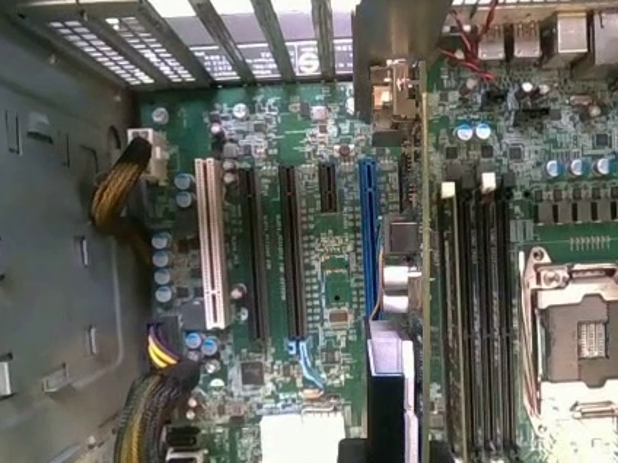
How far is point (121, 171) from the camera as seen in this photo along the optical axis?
0.241 m

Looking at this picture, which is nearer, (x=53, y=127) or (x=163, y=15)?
(x=163, y=15)

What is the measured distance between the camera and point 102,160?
0.279 metres

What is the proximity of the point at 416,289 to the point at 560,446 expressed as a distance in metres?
0.205

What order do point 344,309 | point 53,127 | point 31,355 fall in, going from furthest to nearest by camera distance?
point 344,309 > point 53,127 > point 31,355

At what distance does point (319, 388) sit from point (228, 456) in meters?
0.062

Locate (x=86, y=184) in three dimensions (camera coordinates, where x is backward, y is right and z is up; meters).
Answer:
(-0.261, -0.096, 0.020)

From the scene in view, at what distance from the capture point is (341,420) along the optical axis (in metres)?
0.297

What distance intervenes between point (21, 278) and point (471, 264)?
0.204 m

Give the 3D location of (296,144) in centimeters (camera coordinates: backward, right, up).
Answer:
(-30.2, -0.6, 4.4)

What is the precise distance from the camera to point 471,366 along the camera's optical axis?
29.4 cm

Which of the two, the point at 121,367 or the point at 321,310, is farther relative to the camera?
the point at 321,310

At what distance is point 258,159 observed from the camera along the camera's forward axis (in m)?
0.304

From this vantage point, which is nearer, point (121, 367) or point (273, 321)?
point (121, 367)

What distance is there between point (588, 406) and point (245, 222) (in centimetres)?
20.6

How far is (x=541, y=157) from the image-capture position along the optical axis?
0.965ft

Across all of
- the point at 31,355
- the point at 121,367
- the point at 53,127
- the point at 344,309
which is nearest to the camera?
the point at 31,355

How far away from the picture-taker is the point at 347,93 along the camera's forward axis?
30.0cm

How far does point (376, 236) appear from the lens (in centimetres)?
28.9

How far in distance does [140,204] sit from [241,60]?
0.298 feet

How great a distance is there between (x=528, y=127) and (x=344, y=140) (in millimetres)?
95

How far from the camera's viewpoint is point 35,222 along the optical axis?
216mm

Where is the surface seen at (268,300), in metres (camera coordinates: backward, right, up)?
(-0.301, -0.021, -0.036)
